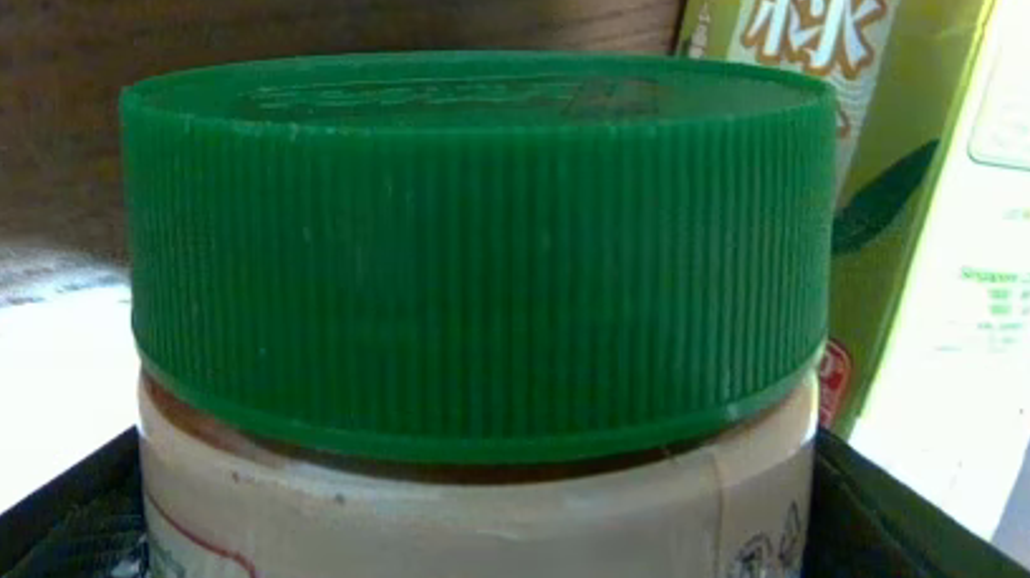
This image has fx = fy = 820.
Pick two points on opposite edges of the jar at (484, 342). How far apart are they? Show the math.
Physical size ~ 6.0 cm
Opposite edges: (137, 342), (821, 342)
Size in the image = 821 - 137 = 684 px
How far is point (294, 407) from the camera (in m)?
0.061
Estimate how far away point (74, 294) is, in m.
0.112
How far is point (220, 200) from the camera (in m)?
0.061
